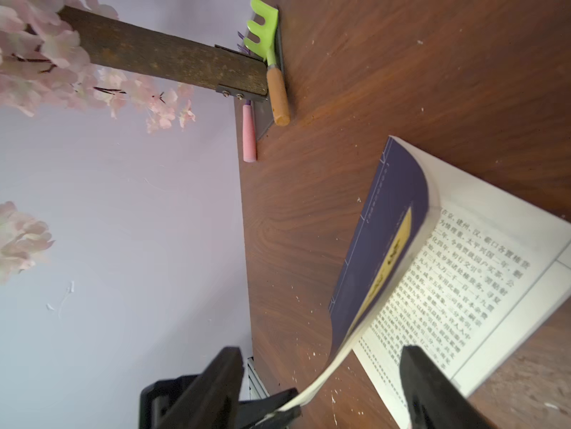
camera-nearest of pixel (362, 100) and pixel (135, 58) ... pixel (362, 100)
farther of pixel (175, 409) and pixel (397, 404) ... pixel (397, 404)
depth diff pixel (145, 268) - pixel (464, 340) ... 17.1 inches
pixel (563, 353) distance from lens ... 3.8 inches
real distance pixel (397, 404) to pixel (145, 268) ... 21.9 inches
